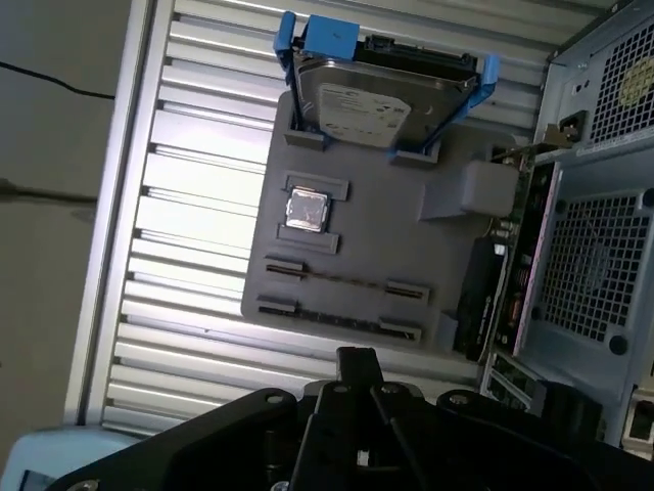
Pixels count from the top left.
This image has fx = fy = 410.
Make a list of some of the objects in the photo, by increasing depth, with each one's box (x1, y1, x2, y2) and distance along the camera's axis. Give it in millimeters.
blue hard drive bracket: [274, 11, 500, 167]; 205 mm
metal computer case: [514, 1, 654, 444]; 247 mm
silver hard drive: [294, 52, 477, 150]; 257 mm
light blue device: [0, 427, 139, 491]; 337 mm
silver CPU processor: [284, 187, 330, 233]; 348 mm
gray plastic tray: [242, 93, 513, 348]; 362 mm

